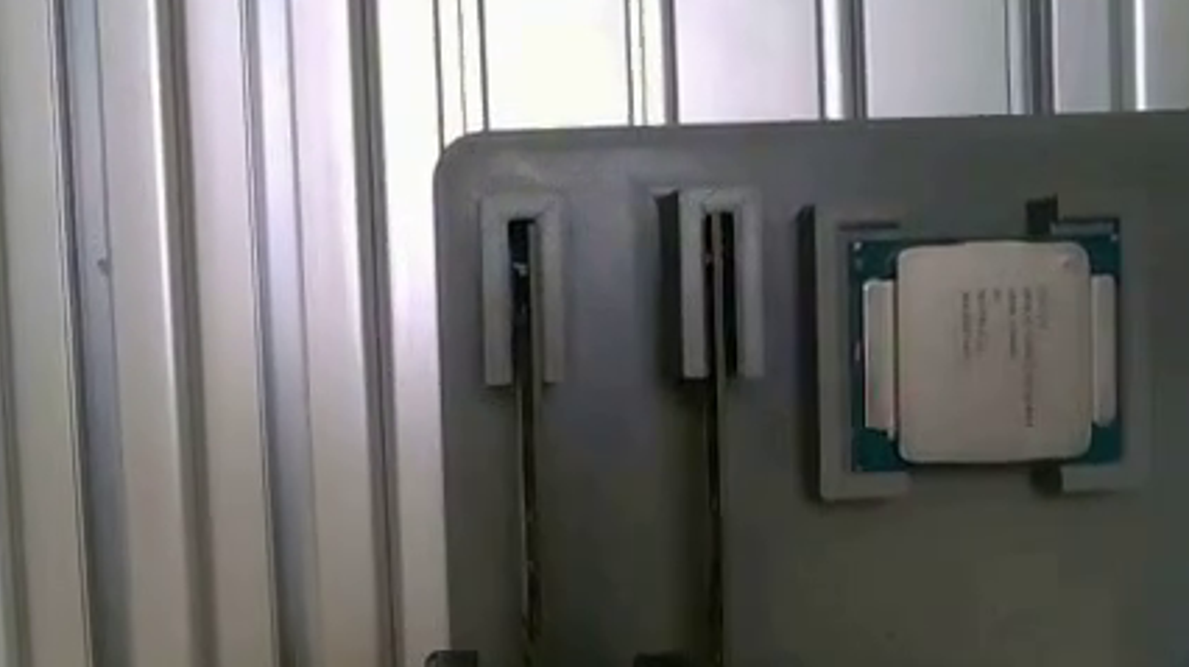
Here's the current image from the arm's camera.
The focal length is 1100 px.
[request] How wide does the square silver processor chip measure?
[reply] Around 4 centimetres.
